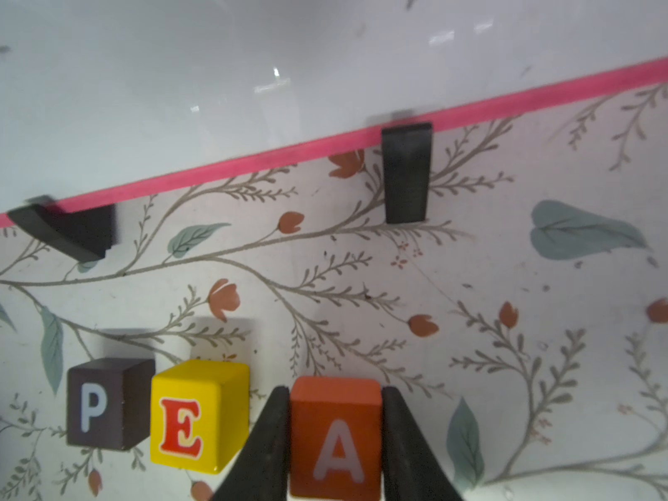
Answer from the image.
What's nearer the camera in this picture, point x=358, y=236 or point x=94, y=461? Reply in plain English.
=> Point x=358, y=236, I think.
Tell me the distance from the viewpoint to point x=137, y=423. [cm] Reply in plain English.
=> 11.8 cm or so.
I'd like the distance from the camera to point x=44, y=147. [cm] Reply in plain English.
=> I'd say 9.1 cm.
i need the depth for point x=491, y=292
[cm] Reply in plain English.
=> Roughly 9.6 cm from the viewpoint.
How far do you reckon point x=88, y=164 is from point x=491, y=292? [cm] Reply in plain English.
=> Approximately 14.5 cm.
